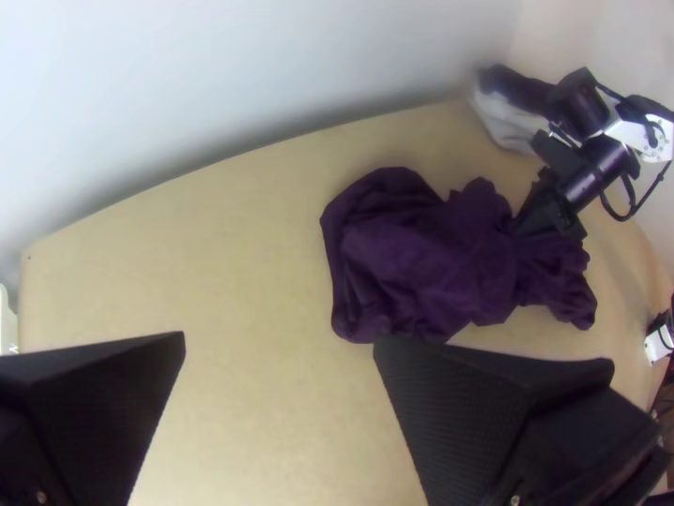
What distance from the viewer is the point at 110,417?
0.053 m

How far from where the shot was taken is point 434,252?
0.342 meters

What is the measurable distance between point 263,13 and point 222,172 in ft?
1.117

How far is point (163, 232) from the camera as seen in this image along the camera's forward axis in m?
0.400

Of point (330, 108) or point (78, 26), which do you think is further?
point (330, 108)

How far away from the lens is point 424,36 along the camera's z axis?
2.290 ft

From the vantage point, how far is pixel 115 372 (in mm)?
57

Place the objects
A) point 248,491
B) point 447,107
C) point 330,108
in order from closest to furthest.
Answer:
1. point 248,491
2. point 447,107
3. point 330,108

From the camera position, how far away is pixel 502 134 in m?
0.570

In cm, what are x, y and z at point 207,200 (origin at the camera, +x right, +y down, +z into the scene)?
(-18.7, -7.9, 43.9)

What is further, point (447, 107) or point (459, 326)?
point (447, 107)

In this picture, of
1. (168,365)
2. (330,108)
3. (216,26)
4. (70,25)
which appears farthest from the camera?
(330,108)

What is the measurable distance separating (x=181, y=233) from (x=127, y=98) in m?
0.336

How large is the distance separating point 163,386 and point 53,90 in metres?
0.632

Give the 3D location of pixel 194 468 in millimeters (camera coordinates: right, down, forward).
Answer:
(-132, 217, 246)

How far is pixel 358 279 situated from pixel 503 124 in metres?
0.489

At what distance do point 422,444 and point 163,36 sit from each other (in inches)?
25.54

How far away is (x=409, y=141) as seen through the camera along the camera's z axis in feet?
1.812

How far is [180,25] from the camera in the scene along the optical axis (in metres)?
0.423

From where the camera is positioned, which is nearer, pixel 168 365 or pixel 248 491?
pixel 168 365

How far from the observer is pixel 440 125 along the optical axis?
597 millimetres

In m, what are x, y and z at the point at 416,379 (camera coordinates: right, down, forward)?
(0.023, 0.035, 0.085)

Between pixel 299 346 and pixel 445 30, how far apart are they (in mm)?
879
